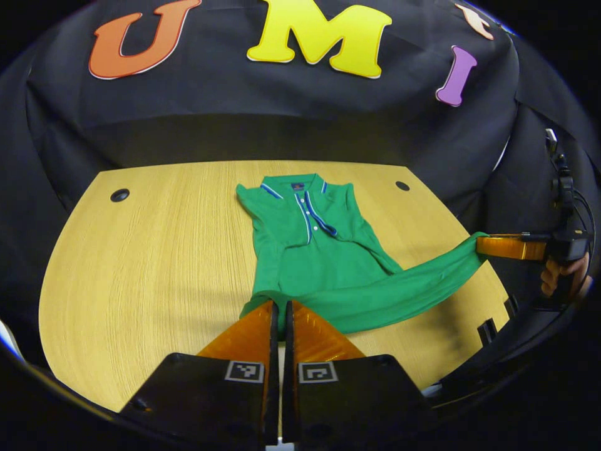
The surface at (167, 279) is how far from the camera? Round it.
Answer: Approximately 10 inches.
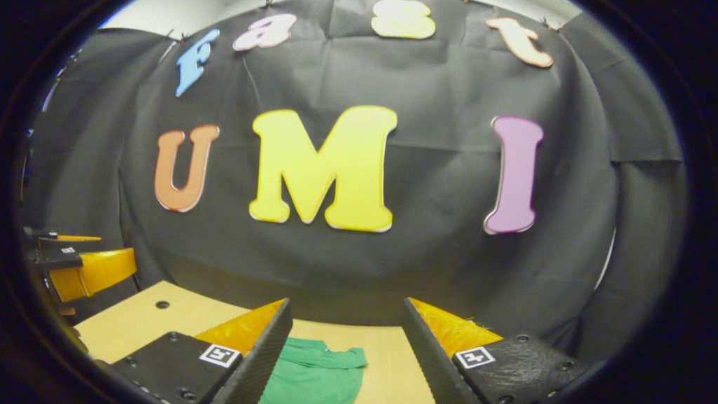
The surface at (228, 301) is how far from the camera? Round it.
Answer: Approximately 21 inches.
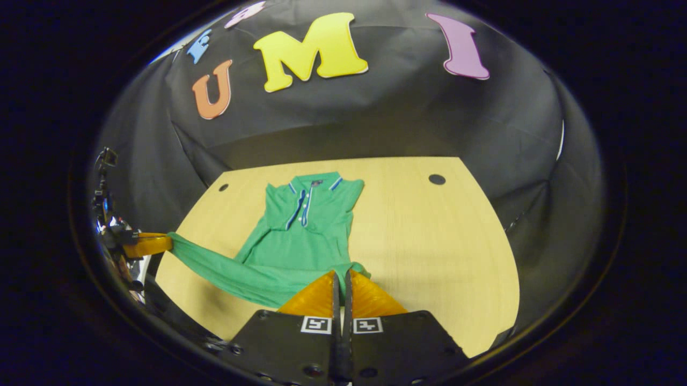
The surface at (260, 160) is how far from the camera? Round it.
Answer: Approximately 26 inches.
